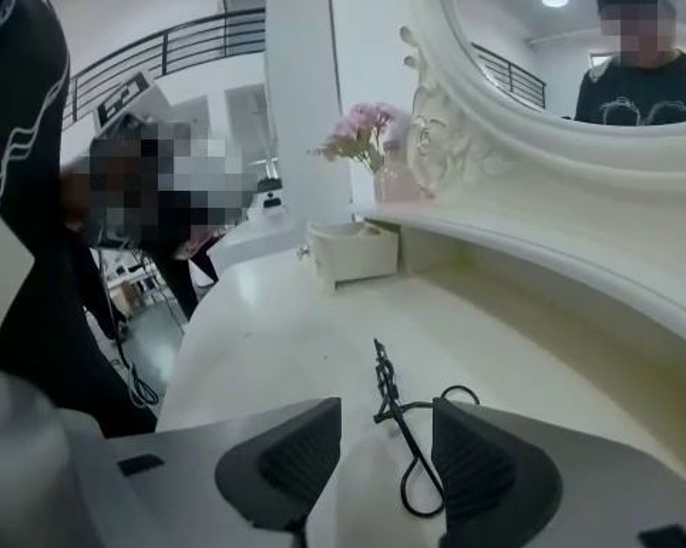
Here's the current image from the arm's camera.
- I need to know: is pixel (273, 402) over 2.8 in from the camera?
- Yes.
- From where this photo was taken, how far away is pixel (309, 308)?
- Close to 10.3 in.
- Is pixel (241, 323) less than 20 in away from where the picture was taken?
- Yes.
